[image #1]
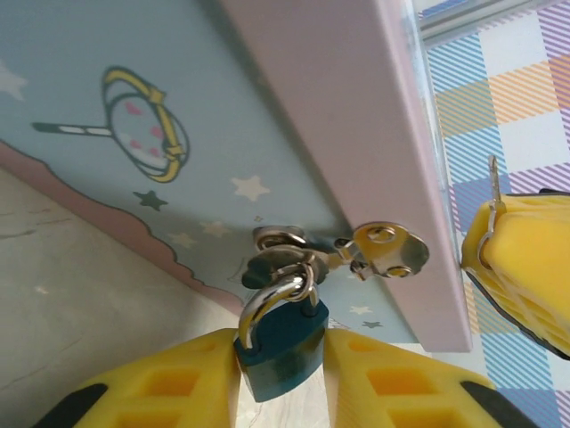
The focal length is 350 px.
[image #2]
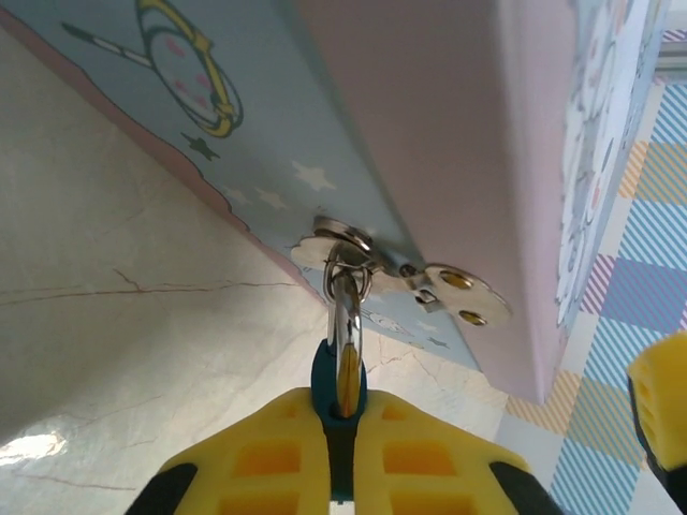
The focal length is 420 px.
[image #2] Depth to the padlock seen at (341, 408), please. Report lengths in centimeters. 7.9
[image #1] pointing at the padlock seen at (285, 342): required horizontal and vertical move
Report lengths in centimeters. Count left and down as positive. +0.0, -1.1
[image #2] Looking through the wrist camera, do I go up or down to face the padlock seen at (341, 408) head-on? up
